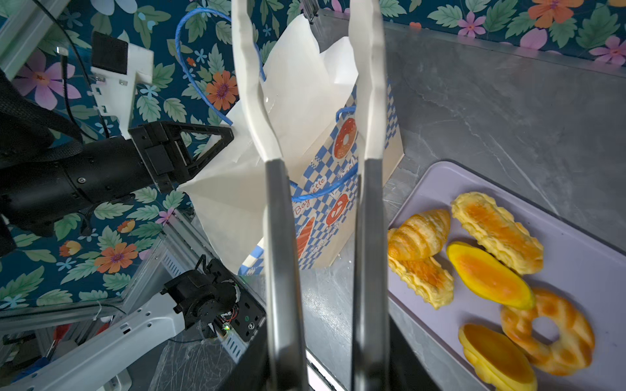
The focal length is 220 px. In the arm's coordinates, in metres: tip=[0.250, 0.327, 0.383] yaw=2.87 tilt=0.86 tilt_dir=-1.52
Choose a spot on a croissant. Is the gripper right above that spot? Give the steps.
Croissant: pixel (420, 237)
Where the gripper would land: (391, 280)
Offset right in the picture ≈ 0.057 m
Offset up in the picture ≈ 0.065 m
Picture right, in the arm's axes = (cos(yaw), sin(yaw)) = (cos(2.87), sin(2.87)) = (-0.963, 0.268)
Picture up, in the arm's axes = (-sin(yaw), cos(yaw)) = (-0.268, -0.963)
Move = offset right × picture right + offset up × picture up = 0.057 × (-0.963, 0.268) + 0.065 × (-0.268, -0.963) = (-0.072, -0.047) m
Goal = tip + move = (0.250, 0.327) + (-0.072, -0.047) = (0.178, 0.280) m
Length of the move = √((-0.072)² + (-0.047)²) = 0.086 m
Lined up (within 0.02 m)? 0.086 ≥ 0.02, so no
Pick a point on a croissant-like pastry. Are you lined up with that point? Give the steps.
Croissant-like pastry: pixel (485, 219)
Where the gripper would land: (391, 280)
Offset right in the picture ≈ 0.162 m
Offset up in the picture ≈ 0.091 m
Picture right, in the arm's axes = (cos(yaw), sin(yaw)) = (cos(2.87), sin(2.87)) = (-0.963, 0.268)
Picture up, in the arm's axes = (-sin(yaw), cos(yaw)) = (-0.268, -0.963)
Move = offset right × picture right + offset up × picture up = 0.162 × (-0.963, 0.268) + 0.091 × (-0.268, -0.963) = (-0.180, -0.044) m
Goal = tip + move = (0.250, 0.327) + (-0.180, -0.044) = (0.070, 0.283) m
Length of the move = √((-0.180)² + (-0.044)²) = 0.185 m
Lined up (within 0.02 m)? 0.185 ≥ 0.02, so no
